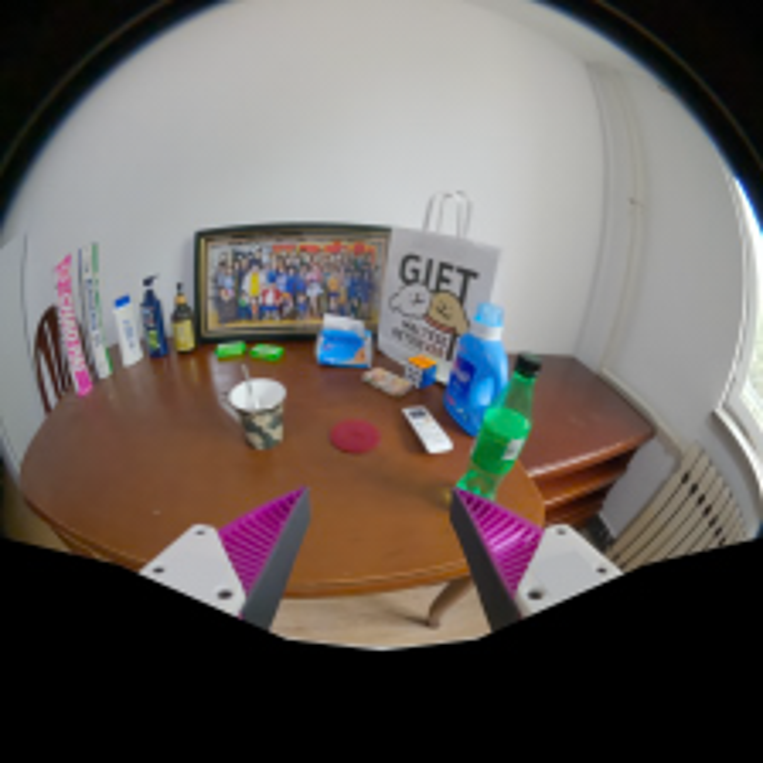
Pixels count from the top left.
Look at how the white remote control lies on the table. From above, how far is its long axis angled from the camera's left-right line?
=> Approx. 82 deg
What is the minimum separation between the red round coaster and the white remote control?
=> Approx. 6.3 cm
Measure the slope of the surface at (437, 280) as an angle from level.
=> Approx. 90 deg
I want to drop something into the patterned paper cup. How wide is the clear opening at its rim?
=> Approx. 8.6 cm
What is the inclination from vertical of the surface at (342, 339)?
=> Approx. 1 deg
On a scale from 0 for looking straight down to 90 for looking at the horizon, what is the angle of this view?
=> Approx. 60 deg
